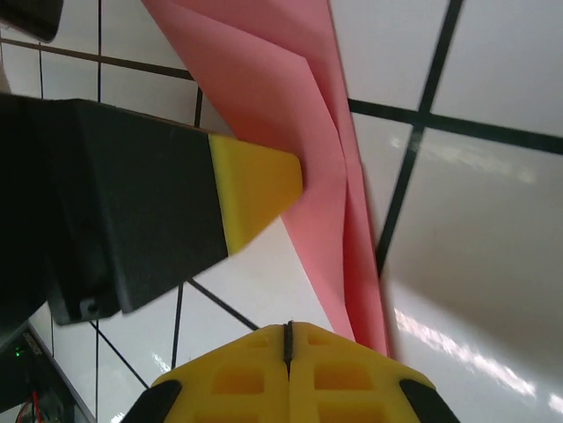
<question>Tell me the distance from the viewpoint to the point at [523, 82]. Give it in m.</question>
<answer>0.083 meters.</answer>
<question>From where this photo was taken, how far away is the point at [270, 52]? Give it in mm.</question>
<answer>127 millimeters.</answer>
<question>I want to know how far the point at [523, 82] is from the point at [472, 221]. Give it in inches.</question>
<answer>1.4 inches.</answer>
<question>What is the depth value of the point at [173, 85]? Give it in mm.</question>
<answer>168 millimeters.</answer>
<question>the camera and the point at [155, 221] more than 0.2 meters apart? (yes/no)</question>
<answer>No.</answer>
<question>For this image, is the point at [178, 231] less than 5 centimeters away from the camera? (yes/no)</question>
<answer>No.</answer>
